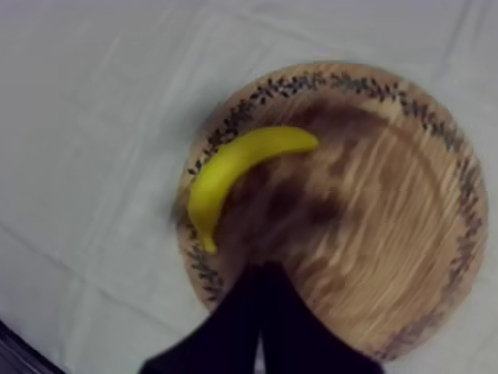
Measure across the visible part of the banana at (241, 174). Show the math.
True size: about 12.7 cm
Opposite edges: (194, 225), (288, 126)
Size in pixels = sqrt((288 - 194)^2 + (225 - 126)^2) = 137 px
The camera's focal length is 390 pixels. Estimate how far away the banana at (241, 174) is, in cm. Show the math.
Distance = focal length * true size / size in pixels = 390 * 12.7 / 137 = 36.2 cm
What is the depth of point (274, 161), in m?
0.38
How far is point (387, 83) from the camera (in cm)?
36.6
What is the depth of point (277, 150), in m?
0.35
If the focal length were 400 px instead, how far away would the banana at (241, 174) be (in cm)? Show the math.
Distance = focal length * true size / size in pixels = 400 * 12.7 / 137 = 37.1 cm
